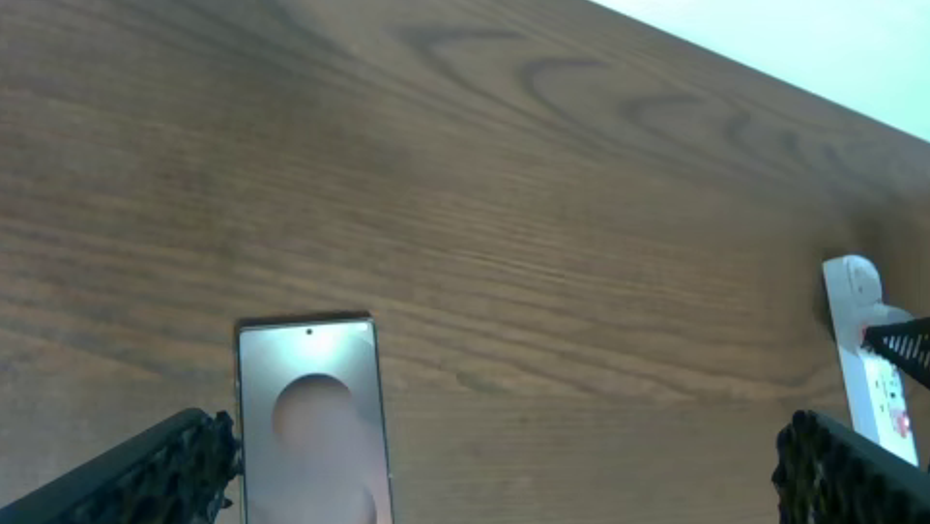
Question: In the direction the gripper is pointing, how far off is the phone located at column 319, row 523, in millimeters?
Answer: 154 mm.

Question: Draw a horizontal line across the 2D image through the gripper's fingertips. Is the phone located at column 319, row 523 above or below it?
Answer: Below.

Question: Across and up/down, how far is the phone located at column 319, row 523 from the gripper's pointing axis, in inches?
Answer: Left: 3.9 in; down: 8.4 in.

